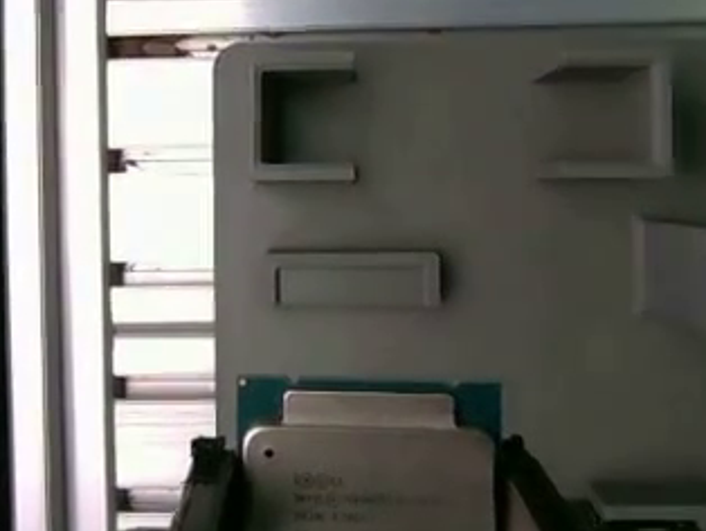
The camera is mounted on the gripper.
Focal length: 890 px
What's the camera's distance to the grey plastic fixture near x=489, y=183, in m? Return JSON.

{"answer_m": 0.303}

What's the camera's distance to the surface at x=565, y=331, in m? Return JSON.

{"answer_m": 0.308}

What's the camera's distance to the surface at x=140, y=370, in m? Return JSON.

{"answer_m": 0.315}

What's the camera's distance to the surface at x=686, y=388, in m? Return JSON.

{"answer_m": 0.312}

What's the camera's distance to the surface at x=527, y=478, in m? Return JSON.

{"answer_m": 0.148}

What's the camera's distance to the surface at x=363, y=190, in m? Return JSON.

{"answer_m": 0.302}

